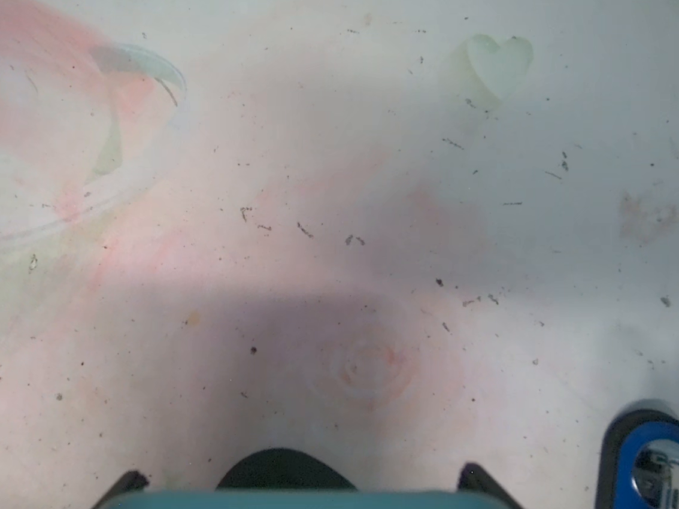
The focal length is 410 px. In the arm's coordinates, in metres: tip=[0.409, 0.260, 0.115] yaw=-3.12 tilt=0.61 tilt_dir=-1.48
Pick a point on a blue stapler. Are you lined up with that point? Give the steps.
Blue stapler: at (643, 504)
Spot straight below the gripper: (301, 401)
Offset right in the picture ≈ 0.149 m
Offset up in the picture ≈ -0.039 m
Picture right, in the arm's axes = (cos(yaw), sin(yaw)) = (cos(-3.12), sin(-3.12)) = (-1.000, -0.022)
Picture up, in the arm's axes = (-sin(yaw), cos(yaw)) = (0.022, -1.000)
Move = offset right * picture right + offset up * picture up = 0.149 * (-1.000, -0.022) + (-0.039) * (0.022, -1.000) = (-0.150, 0.036) m
Goal = tip + move = (0.409, 0.260) + (-0.150, 0.036) = (0.259, 0.296) m
Distance to move = sqrt((-0.150)^2 + 0.036^2) = 0.154 m
Lined up (within 0.02 m)? 0.154 >= 0.02, so no
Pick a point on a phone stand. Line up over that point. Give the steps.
Phone stand: at (284, 466)
Spot straight below the gripper: (301, 401)
Offset right in the picture ≈ -0.008 m
Offset up in the picture ≈ -0.028 m
Picture right, in the arm's axes = (cos(yaw), sin(yaw)) = (cos(-3.12), sin(-3.12)) = (-1.000, -0.022)
Picture up, in the arm's axes = (-sin(yaw), cos(yaw)) = (0.022, -1.000)
Move = offset right * picture right + offset up * picture up = -0.008 * (-1.000, -0.022) + (-0.028) * (0.022, -1.000) = (0.007, 0.028) m
Goal = tip + move = (0.409, 0.260) + (0.007, 0.028) = (0.416, 0.288) m
Distance to move = sqrt(0.007^2 + 0.028^2) = 0.029 m
Already lined up (within 0.02 m)? 0.029 >= 0.02, so no
